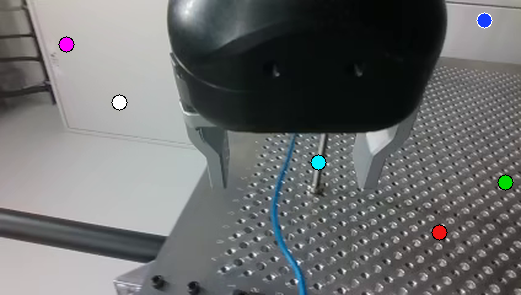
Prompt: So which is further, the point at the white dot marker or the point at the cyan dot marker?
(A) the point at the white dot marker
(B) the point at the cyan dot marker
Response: A

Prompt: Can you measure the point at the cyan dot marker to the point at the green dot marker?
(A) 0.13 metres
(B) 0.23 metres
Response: B

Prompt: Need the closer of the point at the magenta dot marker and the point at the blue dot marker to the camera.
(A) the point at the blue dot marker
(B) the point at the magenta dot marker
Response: A

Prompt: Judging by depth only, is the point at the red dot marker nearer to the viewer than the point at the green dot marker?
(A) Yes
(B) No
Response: A

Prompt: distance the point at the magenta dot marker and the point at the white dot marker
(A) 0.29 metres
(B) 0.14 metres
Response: A

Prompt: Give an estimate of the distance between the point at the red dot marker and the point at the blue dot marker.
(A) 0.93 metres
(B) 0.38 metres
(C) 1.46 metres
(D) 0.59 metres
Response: A

